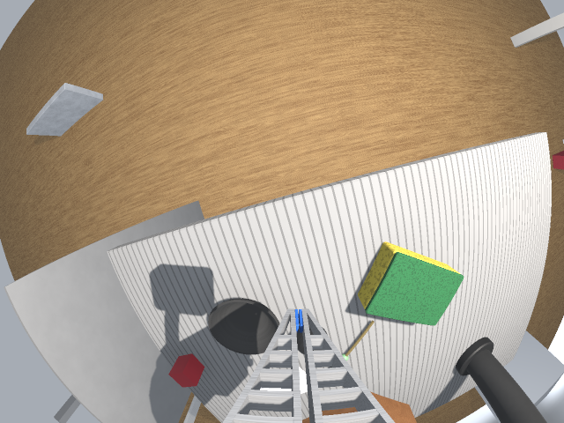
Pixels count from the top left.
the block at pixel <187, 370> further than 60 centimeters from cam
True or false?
false
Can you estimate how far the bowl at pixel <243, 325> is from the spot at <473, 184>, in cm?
approximately 33.8 centimeters
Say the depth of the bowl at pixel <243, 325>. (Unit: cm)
approximately 24.9 centimeters
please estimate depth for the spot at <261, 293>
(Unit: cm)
approximately 24.3 centimeters
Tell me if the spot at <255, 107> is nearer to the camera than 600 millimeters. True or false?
false
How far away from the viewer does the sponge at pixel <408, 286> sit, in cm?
approximately 19.5 centimeters
